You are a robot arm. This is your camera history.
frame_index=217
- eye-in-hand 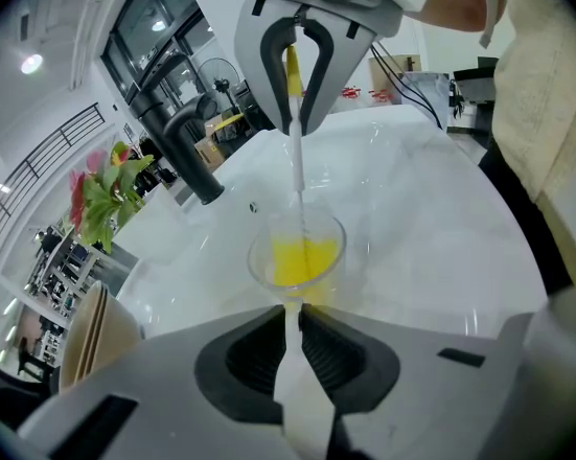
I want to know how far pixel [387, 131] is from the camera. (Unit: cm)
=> 20.2 centimetres.
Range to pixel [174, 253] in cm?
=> 16.3 centimetres.
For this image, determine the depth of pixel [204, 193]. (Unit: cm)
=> 21.9 centimetres.
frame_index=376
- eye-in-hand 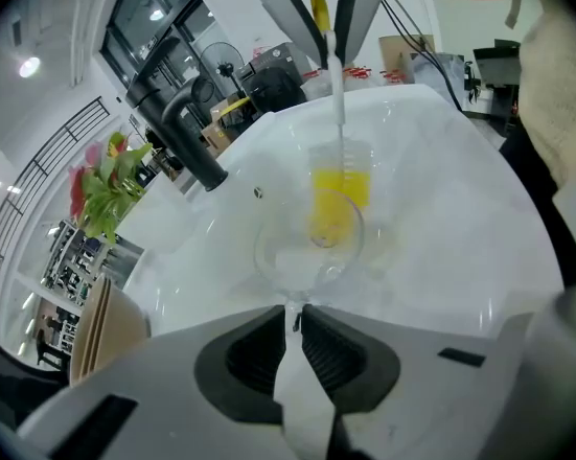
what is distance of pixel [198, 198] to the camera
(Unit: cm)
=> 22.3 centimetres.
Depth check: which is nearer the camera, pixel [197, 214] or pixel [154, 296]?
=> Pixel [154, 296].
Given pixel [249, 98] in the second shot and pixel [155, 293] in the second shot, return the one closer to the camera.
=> Pixel [155, 293] in the second shot.
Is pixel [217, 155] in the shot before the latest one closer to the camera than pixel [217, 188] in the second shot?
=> No.
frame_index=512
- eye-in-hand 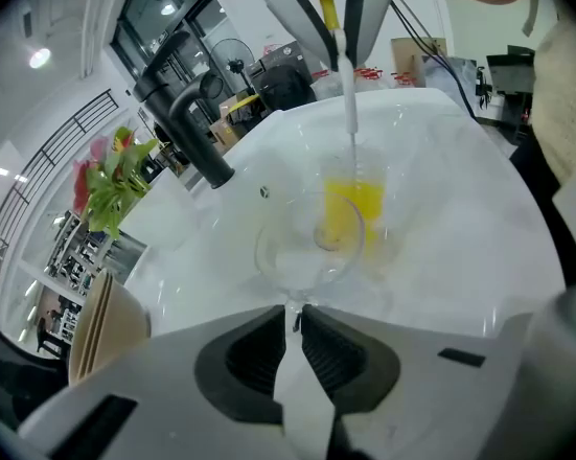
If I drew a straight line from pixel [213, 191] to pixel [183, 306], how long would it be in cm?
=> 16.1 centimetres.
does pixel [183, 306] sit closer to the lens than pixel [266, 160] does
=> Yes.
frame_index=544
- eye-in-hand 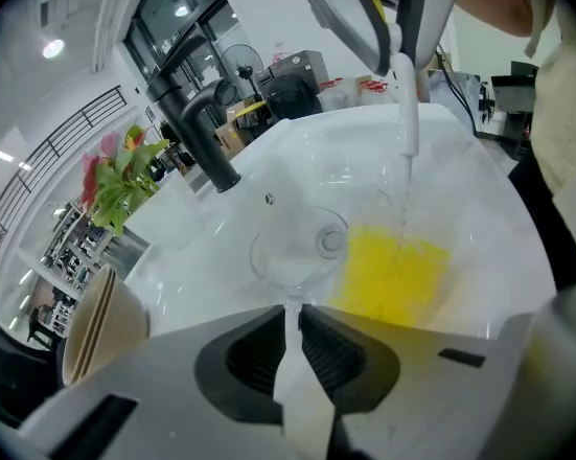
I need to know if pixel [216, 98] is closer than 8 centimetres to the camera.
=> No.
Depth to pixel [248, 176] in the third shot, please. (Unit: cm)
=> 21.2 centimetres.
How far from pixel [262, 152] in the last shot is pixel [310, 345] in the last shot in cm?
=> 30.4 centimetres.
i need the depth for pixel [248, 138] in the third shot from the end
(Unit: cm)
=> 30.4 centimetres.
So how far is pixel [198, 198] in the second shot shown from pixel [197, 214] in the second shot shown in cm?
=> 4.4 centimetres.
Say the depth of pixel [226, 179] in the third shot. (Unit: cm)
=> 21.9 centimetres.
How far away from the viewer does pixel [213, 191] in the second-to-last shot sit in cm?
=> 21.7 centimetres.
